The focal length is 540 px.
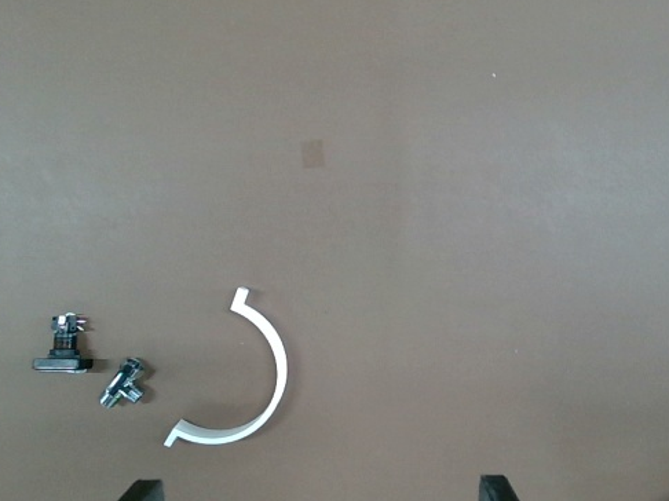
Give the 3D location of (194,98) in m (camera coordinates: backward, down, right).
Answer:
(-0.603, -0.166, -0.152)

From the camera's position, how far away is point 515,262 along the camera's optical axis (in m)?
0.58

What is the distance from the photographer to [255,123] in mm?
599

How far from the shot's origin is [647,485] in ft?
1.88

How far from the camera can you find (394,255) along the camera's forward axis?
591 mm

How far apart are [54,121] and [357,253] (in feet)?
1.20

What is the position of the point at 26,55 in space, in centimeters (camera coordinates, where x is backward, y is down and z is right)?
(-61.2, -21.3, -33.7)

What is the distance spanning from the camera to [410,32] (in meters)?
0.59

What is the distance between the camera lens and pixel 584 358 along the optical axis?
1.899ft

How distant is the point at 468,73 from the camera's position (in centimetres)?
58.8

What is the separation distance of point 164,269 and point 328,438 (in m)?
0.27

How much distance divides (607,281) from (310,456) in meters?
0.39

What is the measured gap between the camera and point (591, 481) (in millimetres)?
576

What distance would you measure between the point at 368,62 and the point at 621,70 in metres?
0.28

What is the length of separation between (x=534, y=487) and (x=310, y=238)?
0.38 metres

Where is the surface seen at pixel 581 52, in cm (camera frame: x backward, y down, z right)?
(-58.1, -21.5, 26.9)

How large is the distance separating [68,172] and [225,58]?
215 millimetres

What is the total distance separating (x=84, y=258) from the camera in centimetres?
60.8
